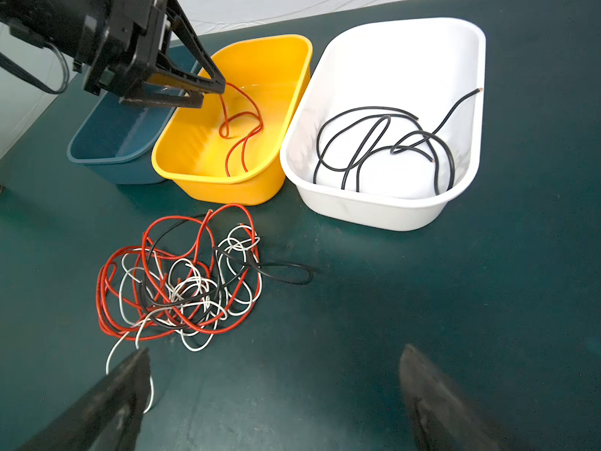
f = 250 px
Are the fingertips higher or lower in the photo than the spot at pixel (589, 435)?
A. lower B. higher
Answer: B. higher
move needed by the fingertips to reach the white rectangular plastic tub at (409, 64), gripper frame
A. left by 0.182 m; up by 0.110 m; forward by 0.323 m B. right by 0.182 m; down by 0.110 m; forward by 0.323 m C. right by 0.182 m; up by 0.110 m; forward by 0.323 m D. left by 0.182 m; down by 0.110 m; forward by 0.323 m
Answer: C. right by 0.182 m; up by 0.110 m; forward by 0.323 m
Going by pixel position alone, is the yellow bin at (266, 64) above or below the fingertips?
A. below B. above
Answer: B. above
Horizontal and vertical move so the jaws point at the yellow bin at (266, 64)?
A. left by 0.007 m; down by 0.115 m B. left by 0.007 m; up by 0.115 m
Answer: B. left by 0.007 m; up by 0.115 m
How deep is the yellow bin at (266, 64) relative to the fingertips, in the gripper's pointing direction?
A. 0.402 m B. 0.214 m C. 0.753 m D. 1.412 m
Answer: A. 0.402 m
